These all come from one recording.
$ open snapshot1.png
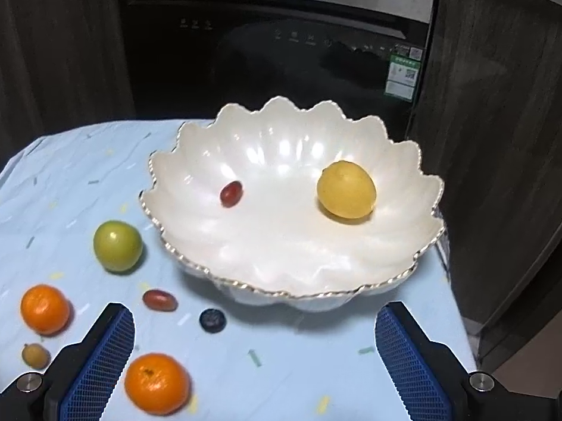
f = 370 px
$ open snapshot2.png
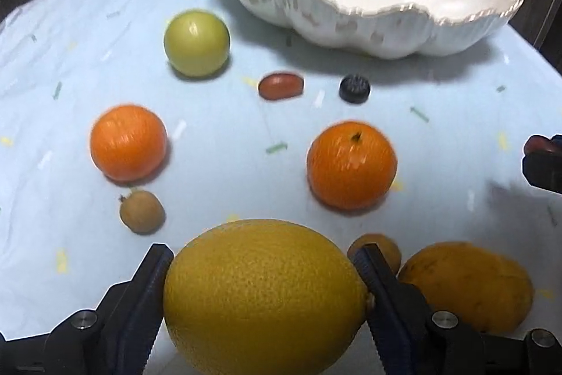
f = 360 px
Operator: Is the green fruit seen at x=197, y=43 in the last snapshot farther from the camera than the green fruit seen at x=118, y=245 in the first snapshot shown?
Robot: No.
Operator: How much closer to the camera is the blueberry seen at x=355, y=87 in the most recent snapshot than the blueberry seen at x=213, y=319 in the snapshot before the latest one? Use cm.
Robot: 5.6 centimeters.
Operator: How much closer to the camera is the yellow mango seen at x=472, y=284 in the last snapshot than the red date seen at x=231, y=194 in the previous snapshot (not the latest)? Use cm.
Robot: 26.0 centimeters.
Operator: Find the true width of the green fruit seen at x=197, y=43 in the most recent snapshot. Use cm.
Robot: Approximately 4.7 centimeters.
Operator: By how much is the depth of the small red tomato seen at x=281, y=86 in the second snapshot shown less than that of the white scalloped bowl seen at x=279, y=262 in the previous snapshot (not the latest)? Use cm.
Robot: 10.3 centimeters.
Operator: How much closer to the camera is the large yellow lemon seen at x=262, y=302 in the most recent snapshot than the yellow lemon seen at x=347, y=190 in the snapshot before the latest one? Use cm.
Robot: 27.5 centimeters.
